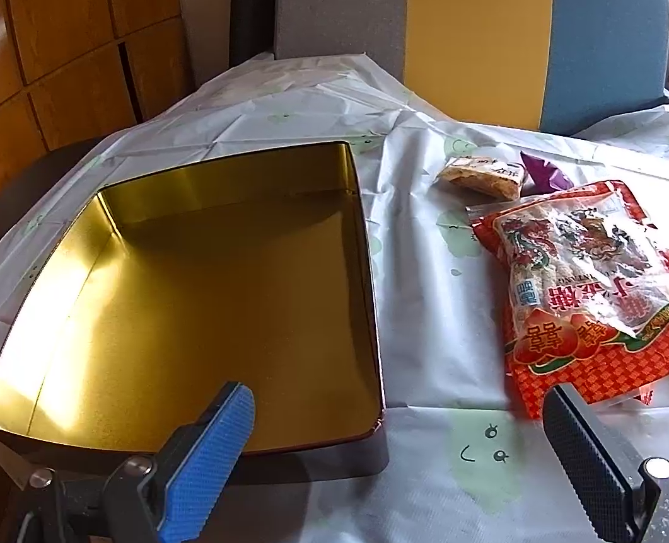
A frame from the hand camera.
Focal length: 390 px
Question: How far from the camera would you say the point at (x=191, y=31) is?
Answer: roughly 121.8 cm

Question: In terms of distance from the camera, does the point at (x=429, y=509) exceed the point at (x=142, y=431)?
Answer: no

Question: Looking at this photo, what's the depth of the point at (x=148, y=428)?
Answer: roughly 21.1 cm

Question: Camera-wise, the point at (x=271, y=182) or the point at (x=115, y=143), which is closer?
Answer: the point at (x=271, y=182)

Question: I want to know how far the point at (x=468, y=14) is from the camera.
Answer: roughly 76.9 cm

Question: Compute the norm of the vector from the point at (x=271, y=182) to the point at (x=148, y=428).
Answer: roughly 23.9 cm

